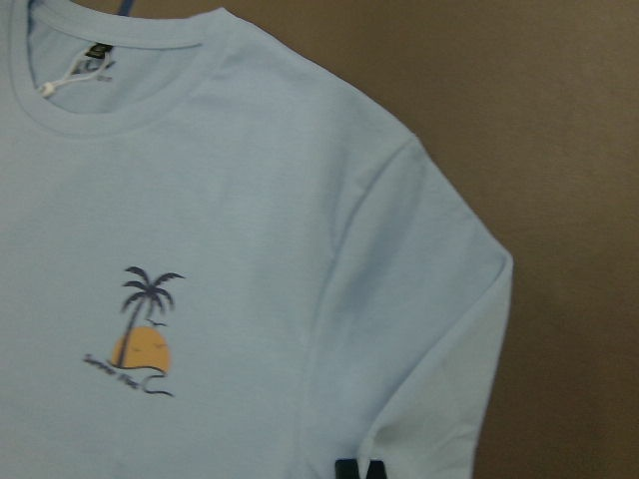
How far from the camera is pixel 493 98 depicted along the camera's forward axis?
0.863ft

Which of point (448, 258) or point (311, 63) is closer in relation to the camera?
point (448, 258)

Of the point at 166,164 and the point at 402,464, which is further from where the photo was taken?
the point at 166,164

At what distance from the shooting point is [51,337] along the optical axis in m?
0.281

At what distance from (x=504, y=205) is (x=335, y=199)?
91mm

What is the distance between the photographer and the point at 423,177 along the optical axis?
259mm

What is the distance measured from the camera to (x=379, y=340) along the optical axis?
0.736 ft

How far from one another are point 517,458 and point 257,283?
0.157 m

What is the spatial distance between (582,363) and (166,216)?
0.242 m

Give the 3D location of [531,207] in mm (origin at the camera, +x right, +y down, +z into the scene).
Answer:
(111, -16, 244)

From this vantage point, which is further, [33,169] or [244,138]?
[33,169]

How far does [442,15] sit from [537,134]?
0.315ft

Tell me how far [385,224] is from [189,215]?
0.394 ft

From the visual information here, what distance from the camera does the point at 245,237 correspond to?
0.885 feet

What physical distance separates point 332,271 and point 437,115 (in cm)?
11.0

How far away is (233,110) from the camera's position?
0.296 meters

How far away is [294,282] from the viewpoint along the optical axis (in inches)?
10.06

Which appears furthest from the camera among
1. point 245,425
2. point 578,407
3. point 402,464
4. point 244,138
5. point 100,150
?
point 100,150

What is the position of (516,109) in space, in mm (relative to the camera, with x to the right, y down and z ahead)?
(110, -72, 259)

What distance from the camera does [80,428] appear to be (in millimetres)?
262

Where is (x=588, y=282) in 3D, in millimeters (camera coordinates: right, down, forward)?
(133, 22, 229)

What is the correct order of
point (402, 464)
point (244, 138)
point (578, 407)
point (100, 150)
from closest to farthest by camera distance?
1. point (402, 464)
2. point (578, 407)
3. point (244, 138)
4. point (100, 150)

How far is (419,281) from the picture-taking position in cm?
23.8
